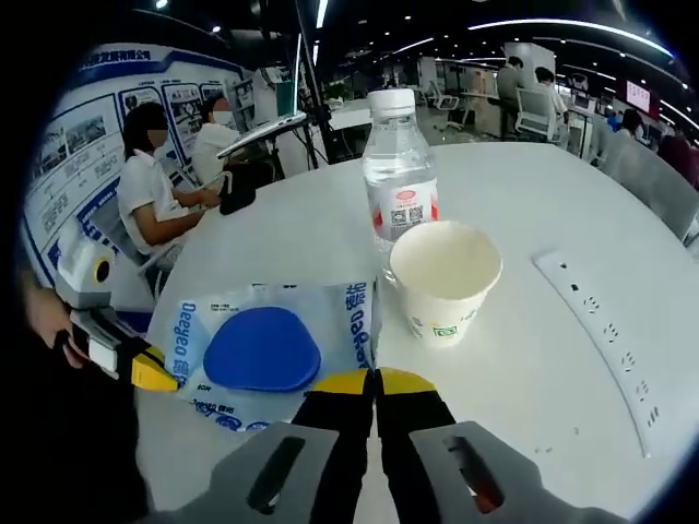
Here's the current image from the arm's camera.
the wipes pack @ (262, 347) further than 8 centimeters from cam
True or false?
true
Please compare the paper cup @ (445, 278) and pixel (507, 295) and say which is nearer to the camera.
the paper cup @ (445, 278)
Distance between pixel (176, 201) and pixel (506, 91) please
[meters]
3.563 meters
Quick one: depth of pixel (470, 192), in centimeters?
36.0 centimeters
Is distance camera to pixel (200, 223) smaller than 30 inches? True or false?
true
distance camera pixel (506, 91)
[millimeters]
1953 millimeters
